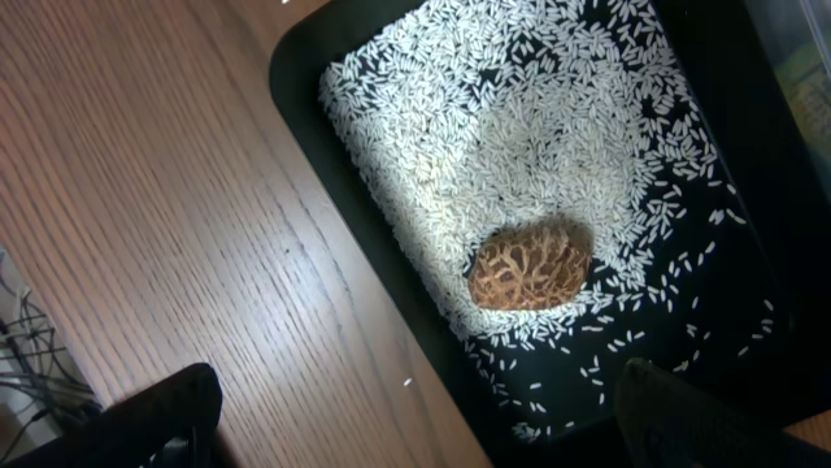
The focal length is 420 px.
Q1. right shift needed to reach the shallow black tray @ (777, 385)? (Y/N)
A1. Y

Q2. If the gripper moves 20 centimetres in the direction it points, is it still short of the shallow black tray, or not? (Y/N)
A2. N

